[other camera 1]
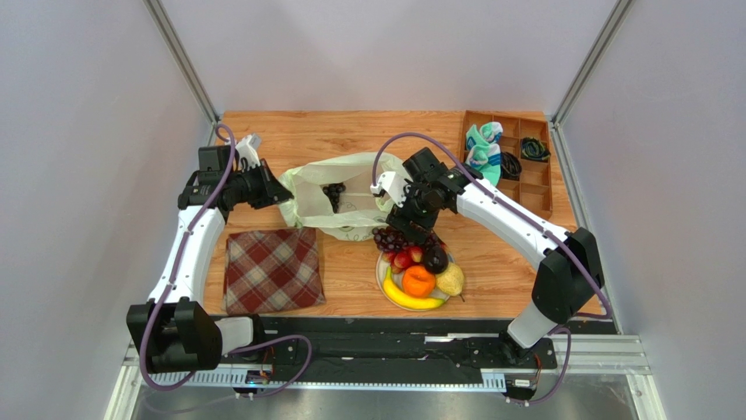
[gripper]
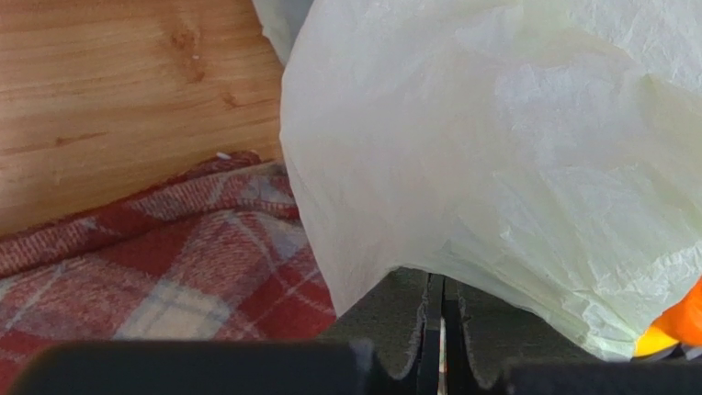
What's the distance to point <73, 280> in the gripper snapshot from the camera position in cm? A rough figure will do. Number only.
26
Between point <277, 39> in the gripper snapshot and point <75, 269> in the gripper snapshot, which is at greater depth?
point <277, 39> in the gripper snapshot
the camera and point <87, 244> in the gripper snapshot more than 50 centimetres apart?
Nope.
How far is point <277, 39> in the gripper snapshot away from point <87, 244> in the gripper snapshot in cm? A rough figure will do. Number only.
13
